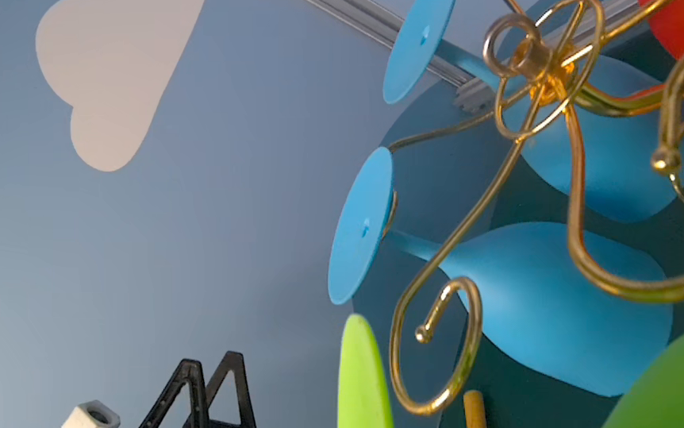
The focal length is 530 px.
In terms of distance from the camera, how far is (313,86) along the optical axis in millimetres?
837

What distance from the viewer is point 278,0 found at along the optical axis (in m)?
0.83

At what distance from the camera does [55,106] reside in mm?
726

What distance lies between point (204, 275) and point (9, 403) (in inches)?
10.55

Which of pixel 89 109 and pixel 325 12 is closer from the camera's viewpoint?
pixel 89 109

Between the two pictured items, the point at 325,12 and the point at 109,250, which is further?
the point at 325,12

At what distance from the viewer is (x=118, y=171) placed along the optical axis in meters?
0.74

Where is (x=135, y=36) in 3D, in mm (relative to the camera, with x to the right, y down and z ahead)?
(-277, -224, 762)

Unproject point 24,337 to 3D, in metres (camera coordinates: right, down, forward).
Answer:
(-0.390, 0.143, 0.696)

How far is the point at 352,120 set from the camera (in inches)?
33.61

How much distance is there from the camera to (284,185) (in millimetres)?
811

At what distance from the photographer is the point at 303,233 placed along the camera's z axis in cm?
81.4

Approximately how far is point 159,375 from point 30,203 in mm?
260

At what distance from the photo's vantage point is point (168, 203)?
758 millimetres

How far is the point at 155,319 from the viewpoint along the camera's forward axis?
29.17 inches

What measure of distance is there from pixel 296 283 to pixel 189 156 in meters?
0.23

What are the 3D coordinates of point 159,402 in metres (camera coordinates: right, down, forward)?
(-0.136, 0.134, 0.415)

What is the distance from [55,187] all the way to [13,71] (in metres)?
0.14

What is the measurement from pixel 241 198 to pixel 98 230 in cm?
18.8

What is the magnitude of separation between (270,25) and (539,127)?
688 millimetres
